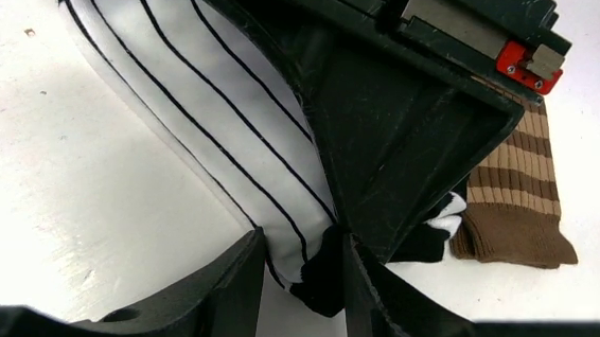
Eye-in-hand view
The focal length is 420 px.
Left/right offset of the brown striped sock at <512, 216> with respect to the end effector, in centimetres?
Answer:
10.3 centimetres right
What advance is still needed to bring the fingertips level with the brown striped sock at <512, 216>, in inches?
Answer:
About 1.7 inches
